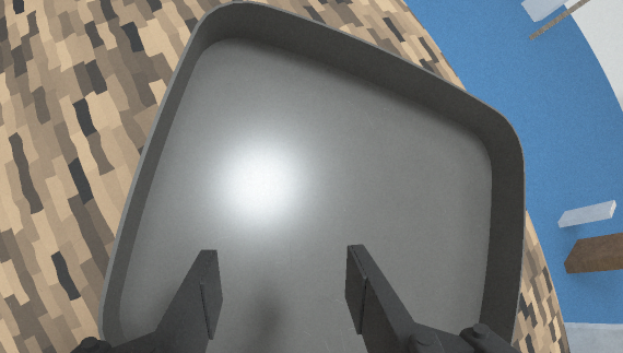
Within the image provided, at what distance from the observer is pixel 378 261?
21.7 centimetres

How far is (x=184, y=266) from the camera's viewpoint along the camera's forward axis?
17.7 centimetres

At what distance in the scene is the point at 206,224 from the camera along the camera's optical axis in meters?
0.19

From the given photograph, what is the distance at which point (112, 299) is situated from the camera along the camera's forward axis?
13.9cm

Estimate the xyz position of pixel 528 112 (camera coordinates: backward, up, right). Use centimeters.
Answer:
(-186.0, 44.0, 139.9)

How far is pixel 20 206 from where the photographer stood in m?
0.15

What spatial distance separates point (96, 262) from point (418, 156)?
23.2 cm

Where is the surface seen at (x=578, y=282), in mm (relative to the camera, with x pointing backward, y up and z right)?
(-1696, -643, 1806)

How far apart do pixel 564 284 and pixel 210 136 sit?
2276 millimetres

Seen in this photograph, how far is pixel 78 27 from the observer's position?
193mm

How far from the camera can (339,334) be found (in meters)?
0.20

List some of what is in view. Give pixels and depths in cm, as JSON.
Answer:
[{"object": "tray", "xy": [303, 184], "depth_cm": 21.4}]

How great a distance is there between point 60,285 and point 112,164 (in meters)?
0.08

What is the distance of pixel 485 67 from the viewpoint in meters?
1.80

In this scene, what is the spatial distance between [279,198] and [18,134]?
0.18m
